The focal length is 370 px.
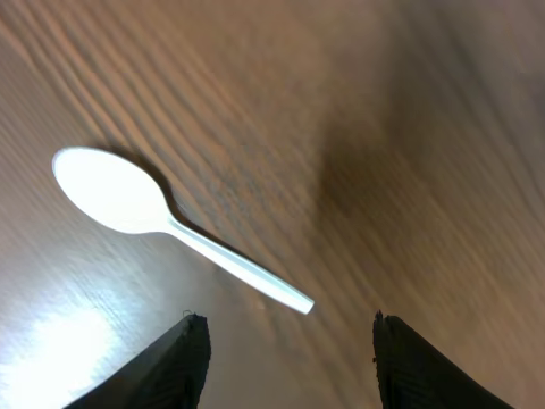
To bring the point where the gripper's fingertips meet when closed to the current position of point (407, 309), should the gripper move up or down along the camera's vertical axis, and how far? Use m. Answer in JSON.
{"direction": "down", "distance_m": 0.037}

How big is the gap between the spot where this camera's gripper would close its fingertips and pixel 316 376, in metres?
0.17

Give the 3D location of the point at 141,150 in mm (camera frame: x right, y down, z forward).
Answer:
(-79, -33, 228)

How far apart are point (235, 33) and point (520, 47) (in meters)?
0.20

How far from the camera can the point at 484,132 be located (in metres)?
0.25

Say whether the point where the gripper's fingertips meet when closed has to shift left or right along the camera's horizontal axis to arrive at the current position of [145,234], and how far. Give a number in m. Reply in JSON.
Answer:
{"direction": "left", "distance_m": 0.080}

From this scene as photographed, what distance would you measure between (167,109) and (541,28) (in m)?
0.27

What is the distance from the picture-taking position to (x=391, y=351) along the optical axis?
3.01 inches

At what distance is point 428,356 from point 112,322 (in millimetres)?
204

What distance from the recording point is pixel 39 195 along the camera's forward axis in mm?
221

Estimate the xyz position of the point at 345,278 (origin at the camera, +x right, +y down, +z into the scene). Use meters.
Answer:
(0.048, 0.049, 0.241)

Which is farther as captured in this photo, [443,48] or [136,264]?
[443,48]

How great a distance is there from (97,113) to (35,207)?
6.6 cm

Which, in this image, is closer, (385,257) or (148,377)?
(148,377)

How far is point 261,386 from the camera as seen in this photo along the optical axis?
23.4 cm

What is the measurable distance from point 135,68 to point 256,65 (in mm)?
74

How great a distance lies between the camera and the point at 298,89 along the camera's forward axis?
239mm

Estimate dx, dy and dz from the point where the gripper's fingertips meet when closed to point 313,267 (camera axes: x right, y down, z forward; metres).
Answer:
(0.024, 0.007, 0.143)

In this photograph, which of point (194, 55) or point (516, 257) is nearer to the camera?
point (194, 55)

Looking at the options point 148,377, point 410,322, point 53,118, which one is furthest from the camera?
point 410,322

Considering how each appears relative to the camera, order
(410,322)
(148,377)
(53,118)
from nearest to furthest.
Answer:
(148,377)
(53,118)
(410,322)

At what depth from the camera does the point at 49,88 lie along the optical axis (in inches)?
8.74

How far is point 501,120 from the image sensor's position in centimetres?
25.5

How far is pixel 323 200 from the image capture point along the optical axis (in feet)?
0.79

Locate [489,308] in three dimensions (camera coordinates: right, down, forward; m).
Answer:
(0.154, 0.074, 0.253)

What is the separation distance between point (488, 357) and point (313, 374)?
12.7cm

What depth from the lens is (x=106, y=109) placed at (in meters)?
0.23
